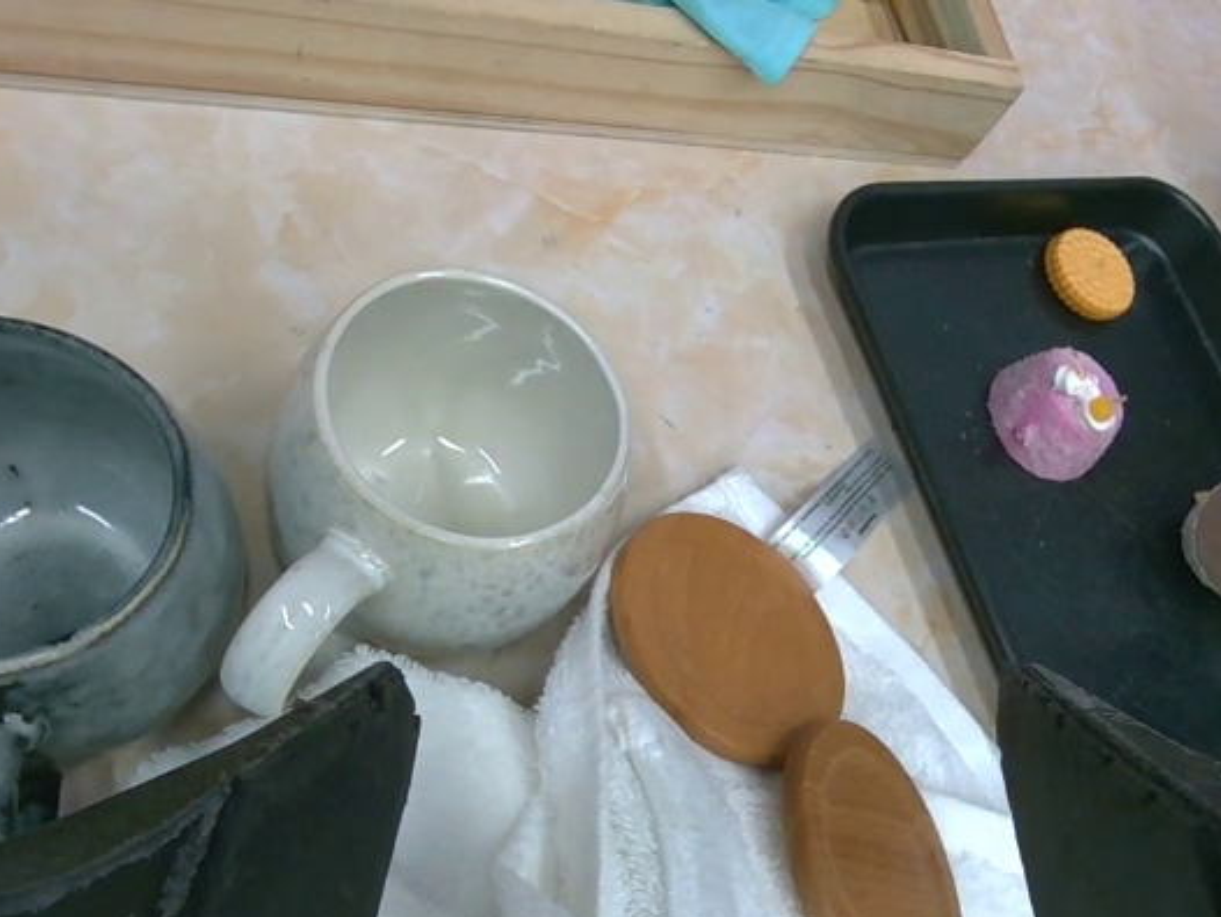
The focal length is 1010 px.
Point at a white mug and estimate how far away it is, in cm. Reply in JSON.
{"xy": [451, 428], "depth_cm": 31.2}
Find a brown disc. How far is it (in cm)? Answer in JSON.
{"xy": [869, 857], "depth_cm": 28.7}
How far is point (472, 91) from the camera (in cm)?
36.9
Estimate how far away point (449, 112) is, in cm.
37.6
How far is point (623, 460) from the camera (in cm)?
25.6
